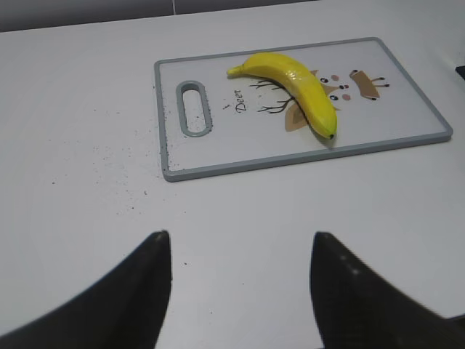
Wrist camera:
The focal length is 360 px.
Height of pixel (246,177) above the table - 0 centimetres
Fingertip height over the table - 22 centimetres
